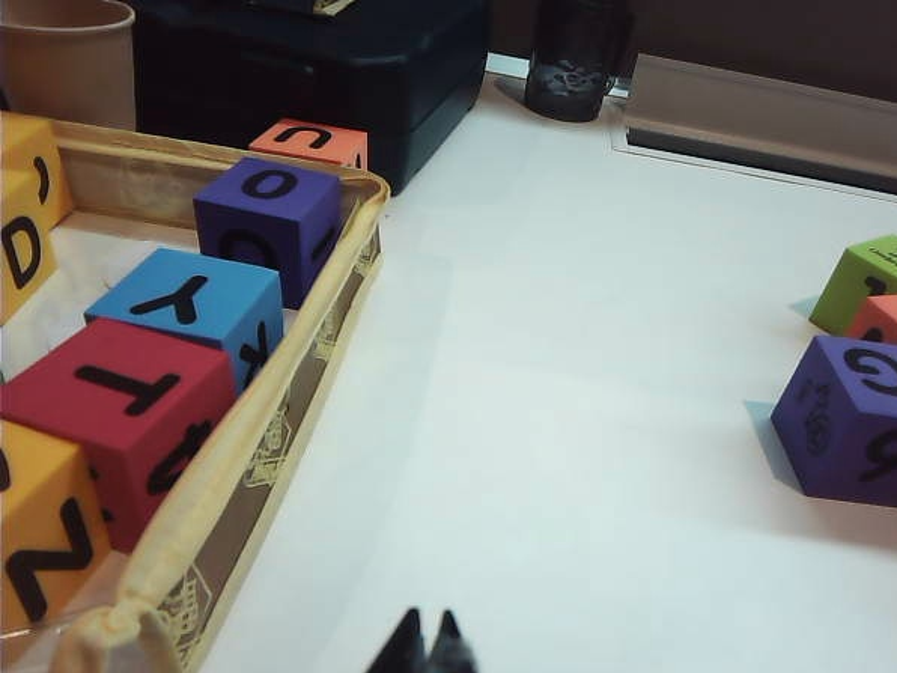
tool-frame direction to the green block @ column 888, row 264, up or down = down
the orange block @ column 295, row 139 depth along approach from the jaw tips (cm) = 32.7
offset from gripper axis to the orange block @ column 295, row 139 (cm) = left 10.4, up 0.4
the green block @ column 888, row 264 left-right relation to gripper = right
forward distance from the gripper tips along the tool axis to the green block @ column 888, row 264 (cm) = 29.1
